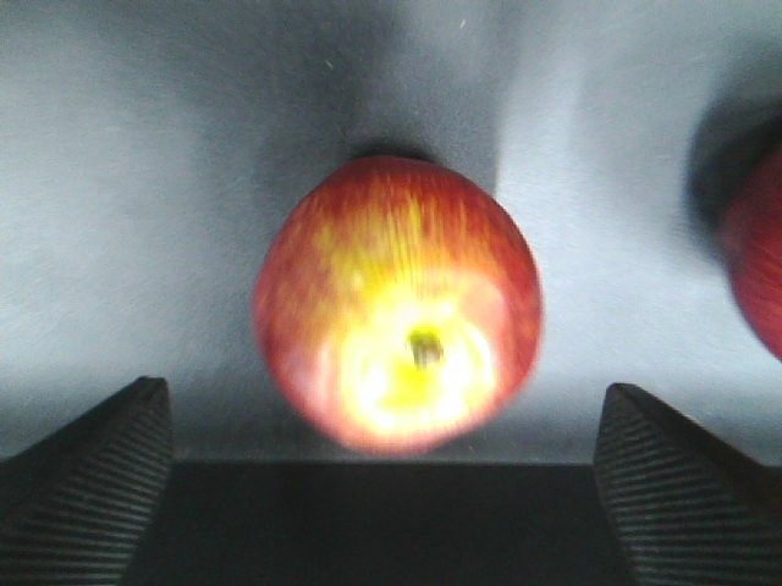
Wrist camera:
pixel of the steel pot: Steel pot not found.
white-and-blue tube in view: False.
tool tip to the apple at (397, 307) (millimetres): 25
